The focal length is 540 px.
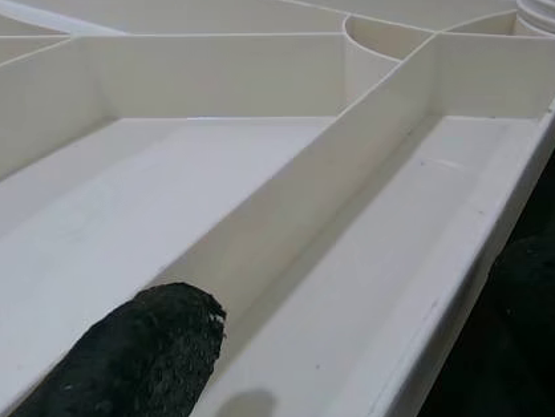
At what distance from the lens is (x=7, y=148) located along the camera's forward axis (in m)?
0.212

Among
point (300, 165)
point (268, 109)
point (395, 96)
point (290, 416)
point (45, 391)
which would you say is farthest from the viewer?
point (268, 109)

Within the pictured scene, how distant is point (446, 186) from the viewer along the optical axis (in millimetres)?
181

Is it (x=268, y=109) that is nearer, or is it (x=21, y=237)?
(x=21, y=237)

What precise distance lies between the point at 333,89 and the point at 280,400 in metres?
0.138

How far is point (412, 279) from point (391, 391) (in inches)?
2.76

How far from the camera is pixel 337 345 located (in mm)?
132

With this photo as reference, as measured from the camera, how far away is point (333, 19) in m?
0.243

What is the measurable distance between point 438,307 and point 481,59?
14.1cm

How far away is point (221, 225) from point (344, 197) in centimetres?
5.8

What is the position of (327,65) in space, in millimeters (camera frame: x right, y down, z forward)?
(20, -56, 216)

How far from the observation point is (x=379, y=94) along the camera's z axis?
0.173 metres

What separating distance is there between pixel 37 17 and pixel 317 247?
249mm

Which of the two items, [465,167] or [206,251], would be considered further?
[465,167]

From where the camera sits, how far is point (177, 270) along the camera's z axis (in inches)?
4.58

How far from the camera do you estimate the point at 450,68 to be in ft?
0.690

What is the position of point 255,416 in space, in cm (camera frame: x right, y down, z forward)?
(-0.5, 4.6, 11.7)

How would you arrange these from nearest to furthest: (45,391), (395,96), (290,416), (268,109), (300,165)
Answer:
(45,391) < (290,416) < (300,165) < (395,96) < (268,109)

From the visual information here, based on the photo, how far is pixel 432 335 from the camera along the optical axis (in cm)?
9.2

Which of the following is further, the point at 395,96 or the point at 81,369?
the point at 395,96

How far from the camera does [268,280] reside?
148 mm

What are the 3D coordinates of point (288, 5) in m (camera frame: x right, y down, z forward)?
(0.006, -0.093, 0.256)

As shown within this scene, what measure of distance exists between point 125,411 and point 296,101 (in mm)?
177
